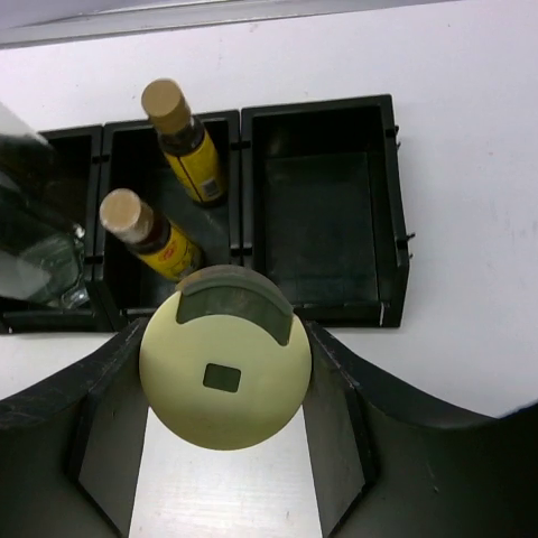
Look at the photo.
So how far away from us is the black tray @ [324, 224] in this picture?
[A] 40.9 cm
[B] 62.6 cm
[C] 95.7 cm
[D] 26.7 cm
[A]
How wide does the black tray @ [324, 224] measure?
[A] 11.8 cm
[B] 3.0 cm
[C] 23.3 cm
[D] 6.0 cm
[A]
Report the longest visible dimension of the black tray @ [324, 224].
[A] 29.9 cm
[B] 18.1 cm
[B]
